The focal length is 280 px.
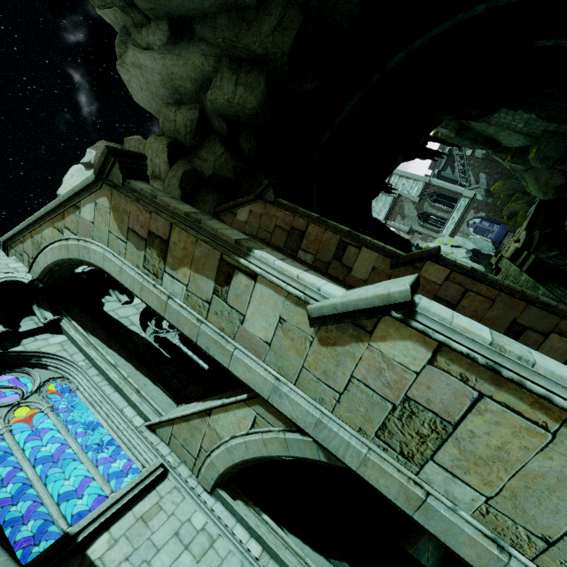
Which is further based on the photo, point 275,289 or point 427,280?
point 427,280

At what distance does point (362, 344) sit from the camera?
3797 mm

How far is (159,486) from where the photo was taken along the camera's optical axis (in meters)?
6.27

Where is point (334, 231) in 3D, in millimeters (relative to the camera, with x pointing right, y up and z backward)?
(1738, 1768, -9672)

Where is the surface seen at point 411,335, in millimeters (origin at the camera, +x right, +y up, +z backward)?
(1558, -631, -3451)

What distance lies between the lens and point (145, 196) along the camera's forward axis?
569cm

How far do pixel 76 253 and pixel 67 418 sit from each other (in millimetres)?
6932

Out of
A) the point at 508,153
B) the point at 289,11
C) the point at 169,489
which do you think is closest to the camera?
the point at 169,489

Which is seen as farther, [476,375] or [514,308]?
[514,308]

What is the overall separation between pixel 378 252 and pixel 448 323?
19.7 ft

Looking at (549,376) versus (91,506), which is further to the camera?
(91,506)

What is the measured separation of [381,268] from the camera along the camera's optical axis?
361 inches

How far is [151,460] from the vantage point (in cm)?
673

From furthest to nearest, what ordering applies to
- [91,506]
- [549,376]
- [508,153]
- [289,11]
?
[508,153]
[91,506]
[289,11]
[549,376]

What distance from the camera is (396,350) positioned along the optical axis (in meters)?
3.58

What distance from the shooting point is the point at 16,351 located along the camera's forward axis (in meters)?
7.84

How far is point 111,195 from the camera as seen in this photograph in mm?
6148

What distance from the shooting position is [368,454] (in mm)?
3979

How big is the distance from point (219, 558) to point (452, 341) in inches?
242

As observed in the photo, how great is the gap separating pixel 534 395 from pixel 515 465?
88 cm

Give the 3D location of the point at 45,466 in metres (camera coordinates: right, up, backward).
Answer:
(-8.99, -6.92, -10.72)

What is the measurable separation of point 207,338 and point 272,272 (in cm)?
193

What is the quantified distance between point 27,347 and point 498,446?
35.8 feet
